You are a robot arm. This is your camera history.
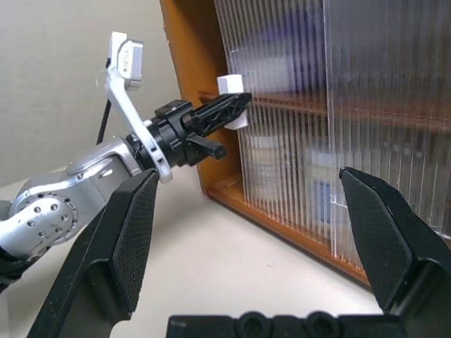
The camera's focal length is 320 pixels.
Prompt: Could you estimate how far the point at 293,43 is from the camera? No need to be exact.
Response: 246mm, roughly.

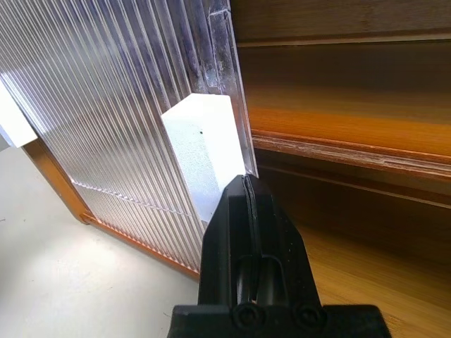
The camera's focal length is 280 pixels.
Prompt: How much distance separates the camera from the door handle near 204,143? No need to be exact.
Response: Roughly 94mm.

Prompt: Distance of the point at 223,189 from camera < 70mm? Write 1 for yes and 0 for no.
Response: 0

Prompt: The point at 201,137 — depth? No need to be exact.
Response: Roughly 94mm from the viewpoint.

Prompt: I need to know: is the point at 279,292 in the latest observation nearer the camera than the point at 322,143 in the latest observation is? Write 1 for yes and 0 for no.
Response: 1

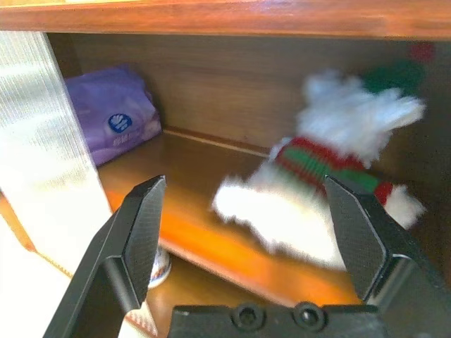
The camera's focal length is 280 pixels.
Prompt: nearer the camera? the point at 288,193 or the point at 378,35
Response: It's the point at 378,35.

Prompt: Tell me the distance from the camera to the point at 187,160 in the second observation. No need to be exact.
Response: About 104mm.

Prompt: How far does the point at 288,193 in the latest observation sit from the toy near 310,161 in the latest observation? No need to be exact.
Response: My estimate is 28mm.

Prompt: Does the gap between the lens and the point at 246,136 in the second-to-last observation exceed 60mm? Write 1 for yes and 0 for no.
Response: 1

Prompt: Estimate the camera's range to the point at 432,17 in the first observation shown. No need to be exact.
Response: Approximately 168mm.

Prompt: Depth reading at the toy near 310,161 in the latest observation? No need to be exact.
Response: Somewhere near 194mm.

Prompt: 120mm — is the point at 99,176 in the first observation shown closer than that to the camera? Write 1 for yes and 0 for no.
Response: 0

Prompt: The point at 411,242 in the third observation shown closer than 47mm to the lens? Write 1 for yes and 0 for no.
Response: 0

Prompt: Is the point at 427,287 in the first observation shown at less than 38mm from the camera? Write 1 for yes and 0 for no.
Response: 0

